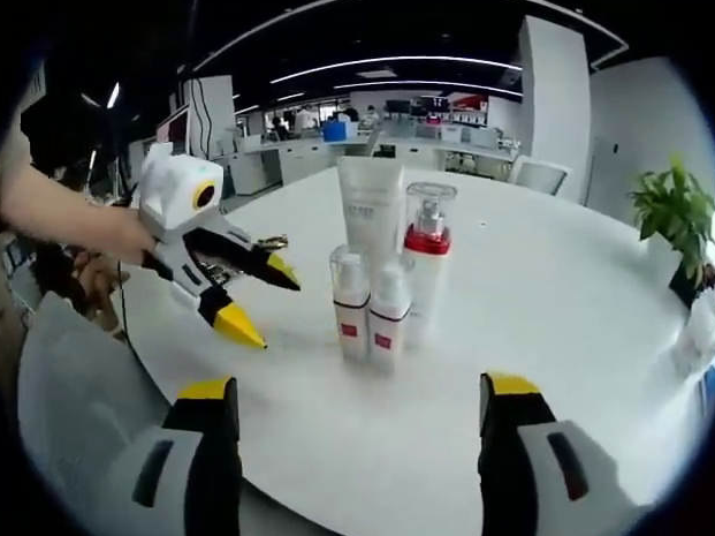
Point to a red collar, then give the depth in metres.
<428, 242>, 0.19 meters

